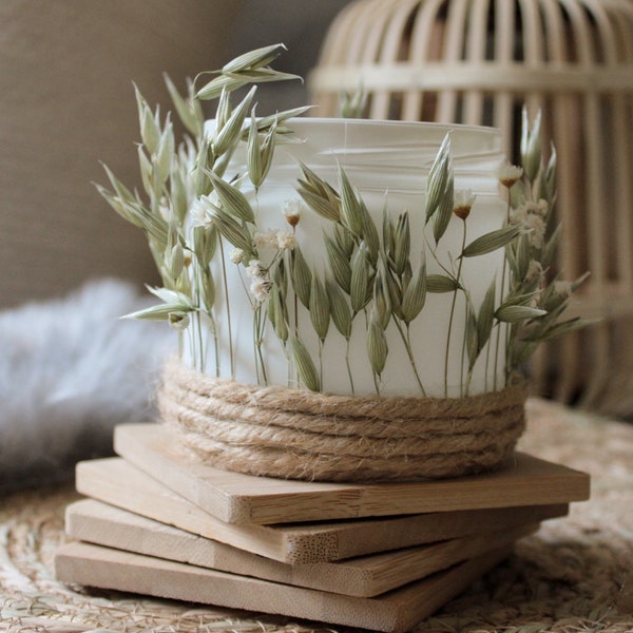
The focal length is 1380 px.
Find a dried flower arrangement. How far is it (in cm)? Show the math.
Location: (351, 243)
Edge pixels: (98, 188), (583, 323)
Apparent size = √((583 - 98)² + (323 - 188)²) = 503 px
True size ≈ 13.3 cm
Depth = focal length × true size / apparent size = 1380 × 13.3 / 503 = 36.5 cm
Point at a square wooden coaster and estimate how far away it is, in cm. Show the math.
Location: (291, 538)
Edge pixels: (80, 492), (566, 513)
Apparent size = √((566 - 80)² + (513 - 492)²) = 486 px
True size ≈ 12.9 cm
Depth = focal length × true size / apparent size = 1380 × 12.9 / 486 = 36.6 cm
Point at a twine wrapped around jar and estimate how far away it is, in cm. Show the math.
Location: (339, 429)
Edge pixels: (165, 420), (516, 439)
Apparent size = √((516 - 165)² + (439 - 420)²) = 352 px
True size ≈ 9.3 cm
Depth = focal length × true size / apparent size = 1380 × 9.3 / 352 = 36.5 cm
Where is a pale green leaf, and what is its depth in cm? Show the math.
Location: (486, 315)
Edge pixels: (480, 350), (493, 280)
Apparent size = √((493 - 480)² + (350 - 280)²) = 71 px
True size ≈ 1.9 cm
Depth = focal length × true size / apparent size = 1380 × 1.9 / 71 = 36.9 cm
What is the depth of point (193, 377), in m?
0.380
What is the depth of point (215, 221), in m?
0.356
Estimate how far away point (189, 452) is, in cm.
38.3
